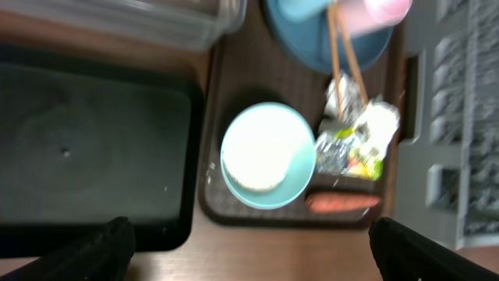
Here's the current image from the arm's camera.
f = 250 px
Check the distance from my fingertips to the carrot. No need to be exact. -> About 0.27 m straight-line.
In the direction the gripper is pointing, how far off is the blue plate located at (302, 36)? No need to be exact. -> Approximately 0.32 m.
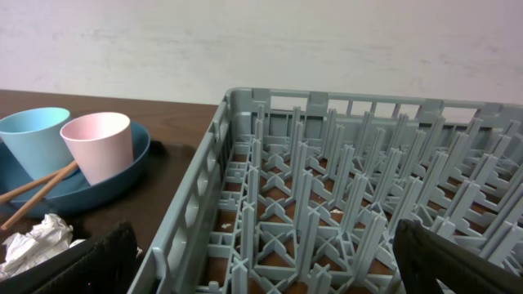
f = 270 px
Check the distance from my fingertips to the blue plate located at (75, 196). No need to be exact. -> About 0.27 m straight-line.
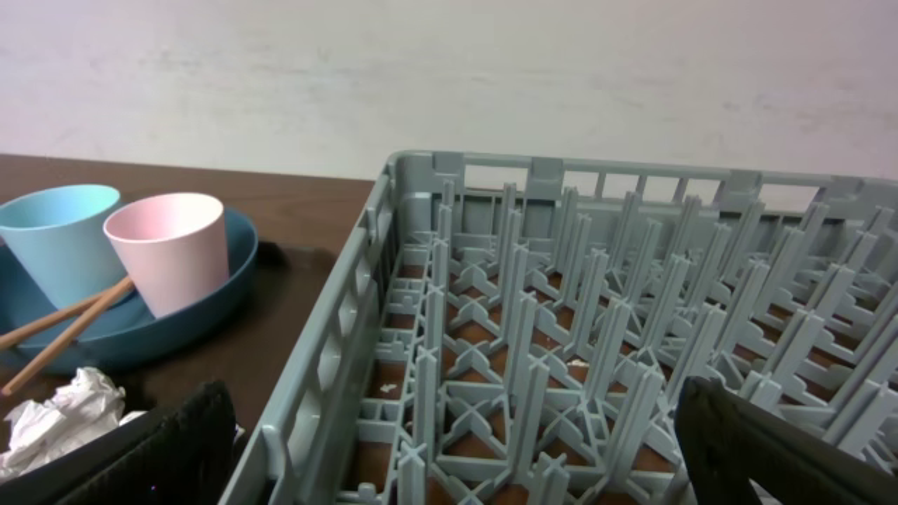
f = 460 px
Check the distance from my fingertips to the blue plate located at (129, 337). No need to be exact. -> About 0.27 m straight-line.
